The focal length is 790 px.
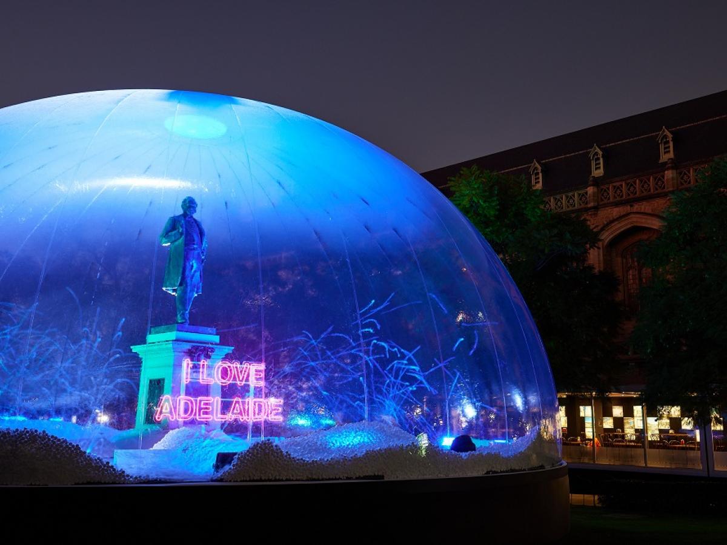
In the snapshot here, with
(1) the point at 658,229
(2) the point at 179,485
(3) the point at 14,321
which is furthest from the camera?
(1) the point at 658,229

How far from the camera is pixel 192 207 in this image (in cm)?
1223

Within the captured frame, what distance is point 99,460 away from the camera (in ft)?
31.1

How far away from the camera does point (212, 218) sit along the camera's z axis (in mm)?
13555

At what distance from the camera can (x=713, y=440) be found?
1241 inches

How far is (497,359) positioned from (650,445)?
24793mm

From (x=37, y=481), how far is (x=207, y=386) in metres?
3.15

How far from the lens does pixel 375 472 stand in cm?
1058

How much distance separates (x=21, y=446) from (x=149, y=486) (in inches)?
68.2

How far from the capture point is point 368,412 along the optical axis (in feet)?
41.1

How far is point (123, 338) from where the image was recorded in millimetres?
12398

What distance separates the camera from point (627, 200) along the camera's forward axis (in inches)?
1815

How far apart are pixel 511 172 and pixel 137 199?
148ft

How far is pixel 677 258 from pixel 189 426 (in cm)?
1930

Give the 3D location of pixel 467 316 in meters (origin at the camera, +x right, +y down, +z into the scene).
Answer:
(1.75, 0.74, 13.35)

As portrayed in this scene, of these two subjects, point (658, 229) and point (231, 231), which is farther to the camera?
point (658, 229)

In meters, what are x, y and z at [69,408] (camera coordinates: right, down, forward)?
(-4.38, 2.03, 11.77)

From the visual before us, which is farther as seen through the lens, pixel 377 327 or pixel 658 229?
pixel 658 229

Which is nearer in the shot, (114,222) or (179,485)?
(179,485)

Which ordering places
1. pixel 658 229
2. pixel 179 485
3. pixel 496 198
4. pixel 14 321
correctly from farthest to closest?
pixel 658 229
pixel 496 198
pixel 14 321
pixel 179 485

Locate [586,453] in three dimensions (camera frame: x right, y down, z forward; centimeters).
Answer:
(1002, 814, 3559)

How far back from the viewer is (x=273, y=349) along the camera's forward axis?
44.3 feet

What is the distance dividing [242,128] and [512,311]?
5.78 metres
